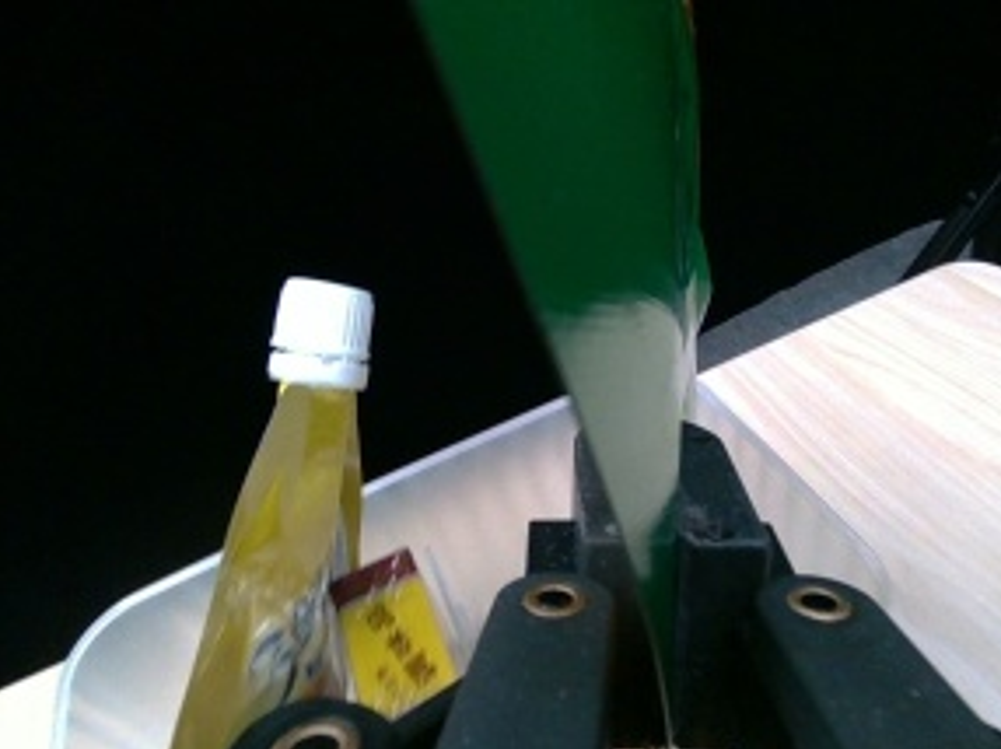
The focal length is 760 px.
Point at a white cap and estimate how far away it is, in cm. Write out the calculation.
Pixel: (316, 334)
Edge pixels: (315, 387), (329, 283)
Span in the image = √((329 − 315)² + (387 − 283)²) = 105 px
Actual span ≈ 2.3 cm
Depth = focal length × actual span ÷ span in the image = 760 × 2.3 ÷ 105 = 16.6 cm
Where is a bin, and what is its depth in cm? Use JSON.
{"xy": [124, 645], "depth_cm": 25.2}
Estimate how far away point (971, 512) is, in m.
0.32
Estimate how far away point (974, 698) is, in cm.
26.8
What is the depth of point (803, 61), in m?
0.91
